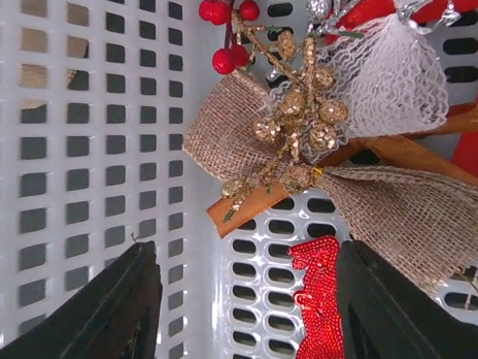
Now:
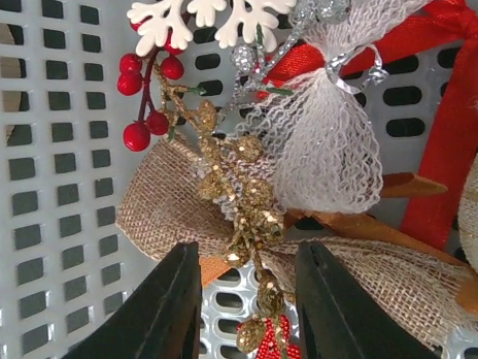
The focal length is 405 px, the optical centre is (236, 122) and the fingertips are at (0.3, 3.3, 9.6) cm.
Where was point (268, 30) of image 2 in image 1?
out of view
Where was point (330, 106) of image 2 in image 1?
[399, 46]
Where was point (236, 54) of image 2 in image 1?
[313, 0]
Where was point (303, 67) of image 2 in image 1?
[373, 14]
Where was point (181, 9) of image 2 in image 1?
out of view
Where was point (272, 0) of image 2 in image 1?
out of view
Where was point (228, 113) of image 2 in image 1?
[300, 51]
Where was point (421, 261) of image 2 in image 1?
[466, 191]
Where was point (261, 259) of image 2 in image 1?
[321, 182]
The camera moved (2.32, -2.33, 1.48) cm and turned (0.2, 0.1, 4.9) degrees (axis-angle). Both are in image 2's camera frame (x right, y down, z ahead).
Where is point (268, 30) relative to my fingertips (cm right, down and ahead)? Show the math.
In image 1: out of view, so can't triangulate
Estimated depth ≈ 12.2 cm
Right of the camera = (x − centre x) × depth ÷ focal length = (268 − 236) × 12.2 ÷ 405 = 1.0 cm
Down from the camera = (y − centre y) × depth ÷ focal length = (30 − 122) × 12.2 ÷ 405 = -2.8 cm
From the fingertips = (right, down, depth) − fingertips = (1.0, -2.8, 12.2) − (0.3, 3.3, 9.6) = (0.7, -6.1, 2.6) cm
If I closed now, would that point be between the fingertips? no
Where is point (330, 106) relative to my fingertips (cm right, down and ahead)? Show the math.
In image 1: (399, 46)
Lens distortion: small
Without the rotation = (399, 46) rotated by (-0.2, -0.1, -4.9) degrees = (391, 34)
Disparity in y = 34 − 106 = -72 px
Pixels from centre = 34 − 122 = -88 px
Depth = (focal length × move down − pixels from centre × move ahead) ÷ disparity = (405 × (-2.33) − (-88) × 1.48) ÷ (-72) = (-943.65 − (-130.24)) ÷ (-72) = -813.41 ÷ (-72) = 11.3 cm
Right of the camera = (x − centre x) × depth ÷ focal length = (330 − 236) × 11.3 ÷ 405 = 2.6 cm
Down from the camera = (y − centre y) × depth ÷ focal length = (106 − 122) × 11.3 ÷ 405 = -0.4 cm
From the fingertips = (right, down, depth) − fingertips = (2.6, -0.4, 11.3) − (0.3, 3.3, 9.6) = (2.3, -3.7, 1.7) cm
If I closed now, would that point be between the fingertips? no
